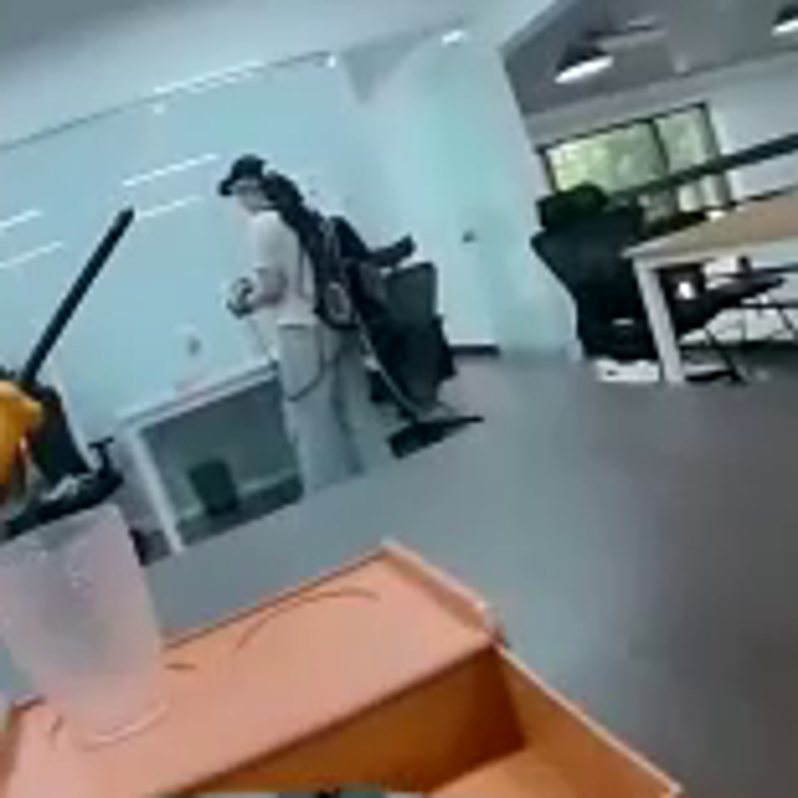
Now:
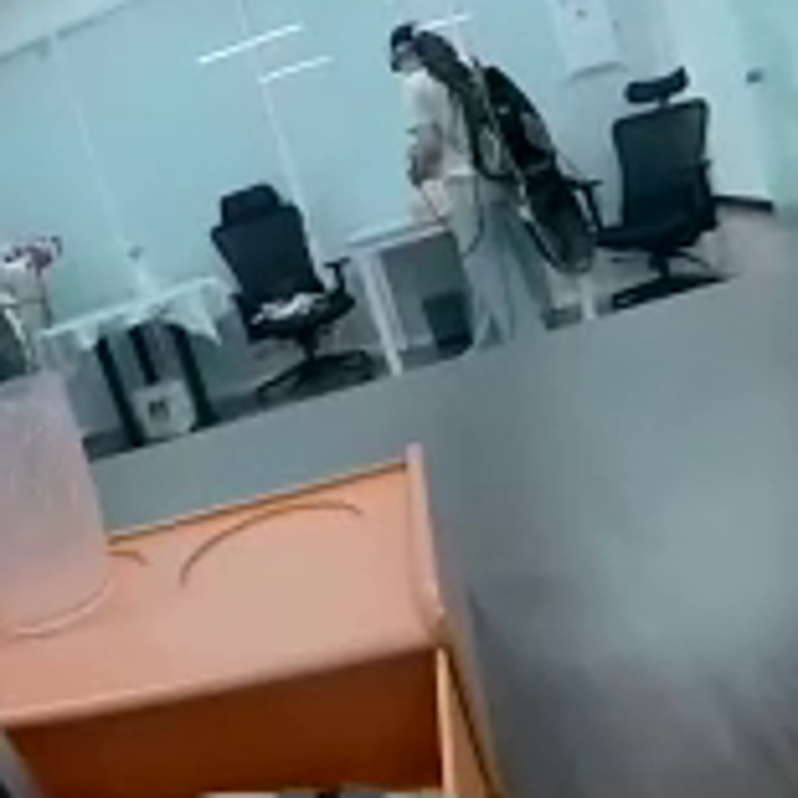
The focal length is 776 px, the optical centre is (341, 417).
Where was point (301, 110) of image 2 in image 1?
[53, 295]
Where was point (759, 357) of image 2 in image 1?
[543, 455]
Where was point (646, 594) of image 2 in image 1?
[565, 622]
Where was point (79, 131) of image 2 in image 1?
out of view
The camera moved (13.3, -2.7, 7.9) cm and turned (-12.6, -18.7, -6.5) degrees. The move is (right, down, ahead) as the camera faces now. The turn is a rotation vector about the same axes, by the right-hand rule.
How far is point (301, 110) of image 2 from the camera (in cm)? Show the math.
Same point in image 1: (53, 295)
Lens distortion: too large to triangulate
Depth by eye ~ 402.6 cm
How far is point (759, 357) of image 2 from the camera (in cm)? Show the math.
Same point in image 1: (543, 455)
Lens distortion: too large to triangulate
Depth by eye ~ 54.2 cm
